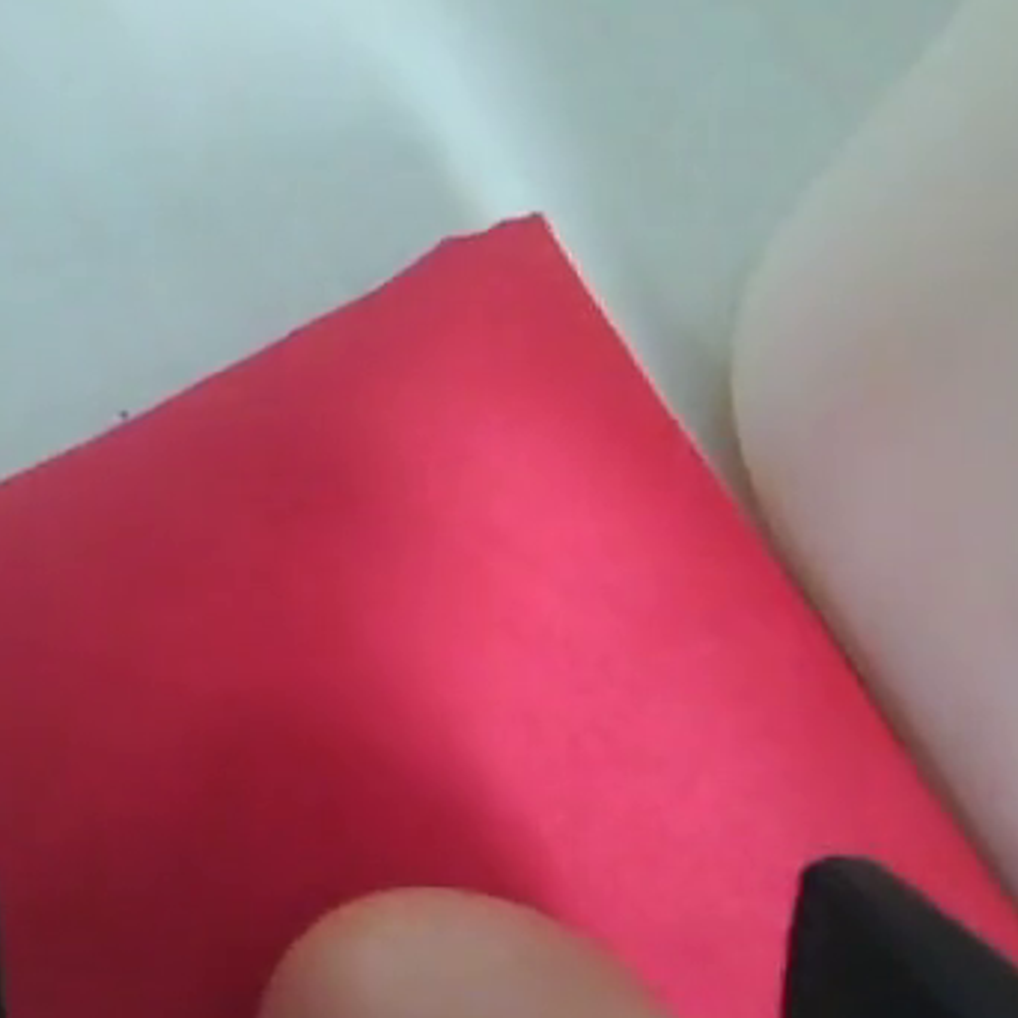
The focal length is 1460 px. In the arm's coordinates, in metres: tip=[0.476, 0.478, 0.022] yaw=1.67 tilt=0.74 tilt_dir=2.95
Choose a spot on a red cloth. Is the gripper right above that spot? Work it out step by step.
Red cloth: at (403, 608)
Going straight down, the gripper lands at: (354, 973)
Offset right in the picture ~ 0.009 m
Offset up in the picture ~ 0.040 m
Picture right, in the arm's axes = (cos(yaw), sin(yaw)) = (cos(1.67), sin(1.67)) = (-0.099, 0.995)
Picture up, in the arm's axes = (-sin(yaw), cos(yaw)) = (-0.995, -0.099)
Move = offset right * picture right + offset up * picture up = 0.009 * (-0.099, 0.995) + 0.040 * (-0.995, -0.099) = (-0.041, 0.005) m
Goal = tip + move = (0.476, 0.478) + (-0.041, 0.005) = (0.435, 0.483) m
Length of the move = sqrt((-0.041)**2 + 0.005**2) = 0.041 m
Lined up (within 0.02 m)? 0.041 >= 0.02, so no
